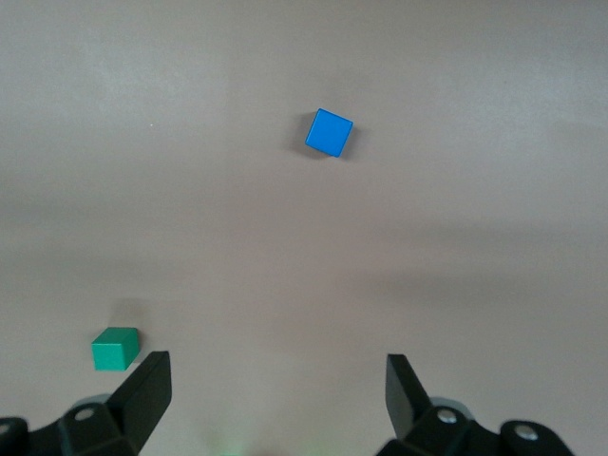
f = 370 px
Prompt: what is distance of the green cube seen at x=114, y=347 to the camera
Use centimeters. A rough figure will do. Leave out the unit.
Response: 56

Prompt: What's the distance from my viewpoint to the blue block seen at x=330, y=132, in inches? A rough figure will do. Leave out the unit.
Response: 19

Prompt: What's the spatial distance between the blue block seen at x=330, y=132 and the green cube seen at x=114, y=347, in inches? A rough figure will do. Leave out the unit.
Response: 18

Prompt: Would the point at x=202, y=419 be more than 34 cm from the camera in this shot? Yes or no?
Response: Yes

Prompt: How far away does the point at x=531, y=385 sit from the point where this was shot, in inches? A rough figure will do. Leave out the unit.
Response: 25

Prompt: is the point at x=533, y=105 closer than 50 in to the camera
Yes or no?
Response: Yes

